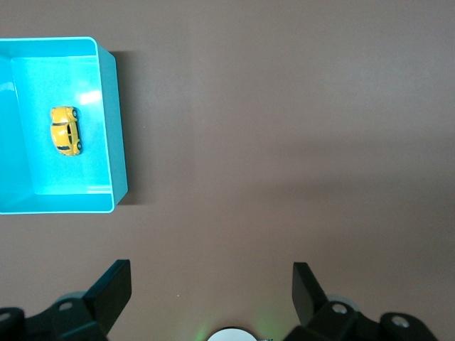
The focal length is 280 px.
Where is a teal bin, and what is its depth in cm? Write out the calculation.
Pixel: (46, 72)
Endpoints: (62, 38), (63, 212)
Size in pixels = √((63 - 62)² + (212 - 38)²) = 174 px
Real size ≈ 33.0 cm
Depth = focal length · real size / size in pixels = 280 · 33.0 / 174 = 53.1 cm
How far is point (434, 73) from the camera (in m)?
0.57
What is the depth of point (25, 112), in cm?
59.5
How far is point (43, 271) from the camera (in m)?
0.68
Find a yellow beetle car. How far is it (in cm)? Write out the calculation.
Pixel: (64, 128)
Endpoints: (62, 107), (68, 155)
Size in pixels = √((68 - 62)² + (155 - 107)²) = 48 px
Real size ≈ 10.1 cm
Depth = focal length · real size / size in pixels = 280 · 10.1 / 48 = 58.9 cm
